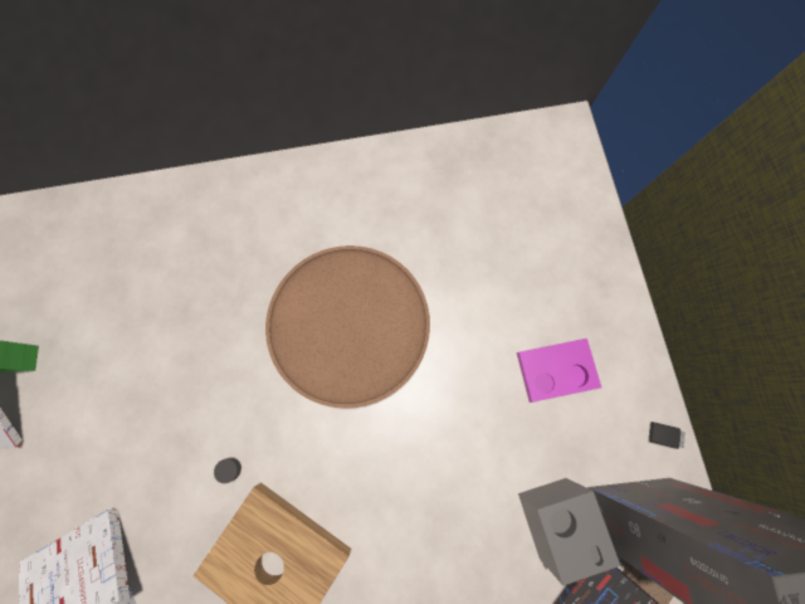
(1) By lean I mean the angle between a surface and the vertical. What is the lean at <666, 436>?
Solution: ~90°
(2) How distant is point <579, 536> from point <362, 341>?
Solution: ~30 centimetres
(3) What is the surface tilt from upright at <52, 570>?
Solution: ~69°
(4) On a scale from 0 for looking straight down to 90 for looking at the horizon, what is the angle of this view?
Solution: ~13°
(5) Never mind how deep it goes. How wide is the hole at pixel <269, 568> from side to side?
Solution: ~3 centimetres
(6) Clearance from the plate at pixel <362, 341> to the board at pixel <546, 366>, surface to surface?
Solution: ~11 centimetres
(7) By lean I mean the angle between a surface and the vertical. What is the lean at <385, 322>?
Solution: ~90°
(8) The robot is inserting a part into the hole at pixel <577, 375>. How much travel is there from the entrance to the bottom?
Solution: ~1 centimetre
